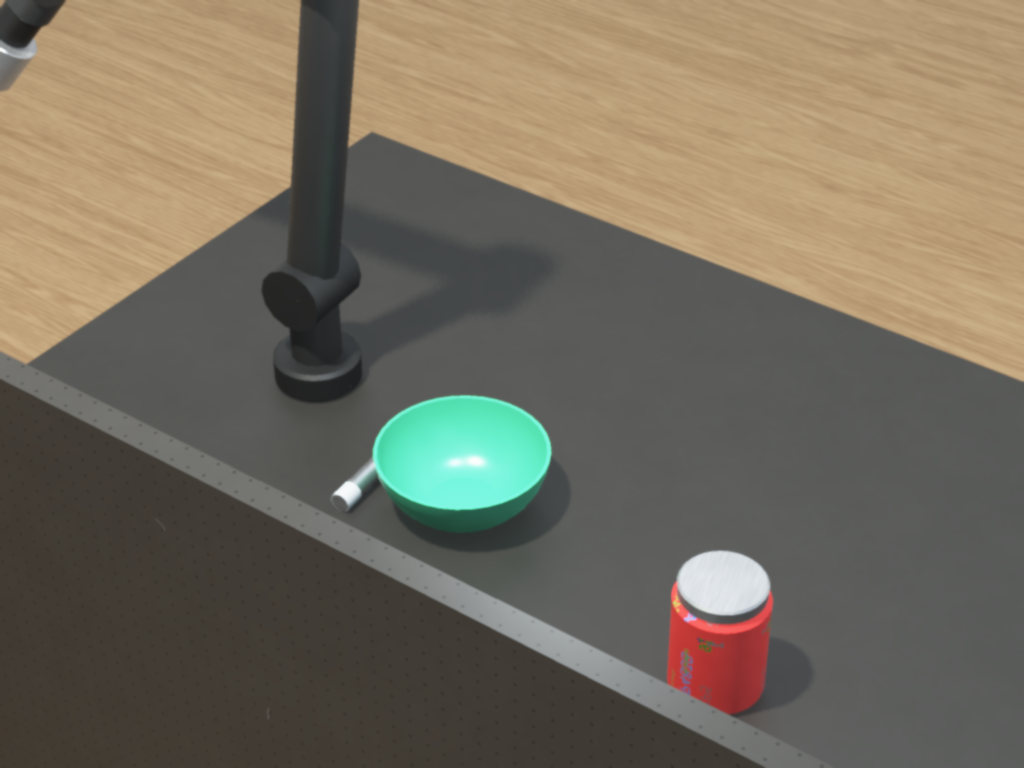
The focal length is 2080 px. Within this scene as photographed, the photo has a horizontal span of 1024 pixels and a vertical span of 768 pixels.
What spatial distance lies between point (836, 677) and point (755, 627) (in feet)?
0.458

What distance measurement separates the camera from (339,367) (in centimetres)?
216.0

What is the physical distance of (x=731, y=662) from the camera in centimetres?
177.2

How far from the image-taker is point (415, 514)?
77.26 inches

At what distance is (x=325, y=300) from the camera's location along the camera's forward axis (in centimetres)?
209.7

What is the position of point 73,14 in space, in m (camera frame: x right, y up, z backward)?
(-0.929, 0.783, -4.411)

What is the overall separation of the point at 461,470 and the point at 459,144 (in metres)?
1.991

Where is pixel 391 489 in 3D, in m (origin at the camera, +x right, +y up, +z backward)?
(-0.114, -0.099, -1.962)

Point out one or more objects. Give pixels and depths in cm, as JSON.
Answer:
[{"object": "battery", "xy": [355, 486], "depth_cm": 203.3}, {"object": "bowl", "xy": [462, 462], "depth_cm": 207.7}]

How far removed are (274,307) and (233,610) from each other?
0.874 meters

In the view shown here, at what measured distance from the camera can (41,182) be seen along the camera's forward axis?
3.887 m

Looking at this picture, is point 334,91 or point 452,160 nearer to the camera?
point 334,91

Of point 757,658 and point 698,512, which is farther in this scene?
point 698,512

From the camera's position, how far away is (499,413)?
206.7cm

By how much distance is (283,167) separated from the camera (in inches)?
154.52

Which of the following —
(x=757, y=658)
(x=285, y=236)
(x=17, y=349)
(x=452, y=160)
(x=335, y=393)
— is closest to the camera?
(x=757, y=658)

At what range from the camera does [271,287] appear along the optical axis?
2.107 metres

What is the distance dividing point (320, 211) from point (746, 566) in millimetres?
565
